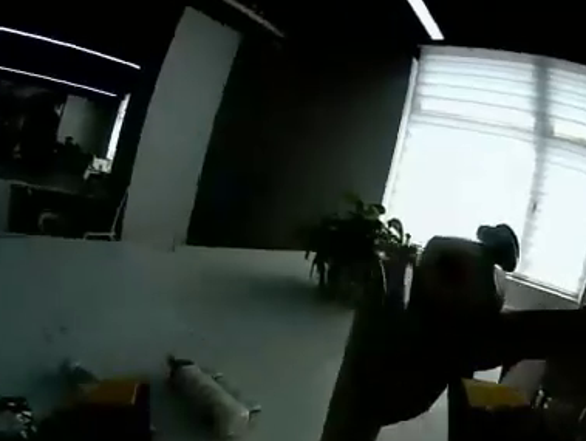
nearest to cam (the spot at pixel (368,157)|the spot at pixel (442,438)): the spot at pixel (442,438)
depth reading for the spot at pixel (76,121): 4.1m
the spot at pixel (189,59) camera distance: 2.7m
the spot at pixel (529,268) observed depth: 1.9m
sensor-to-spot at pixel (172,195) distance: 3.0m
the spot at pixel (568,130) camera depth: 1.7m
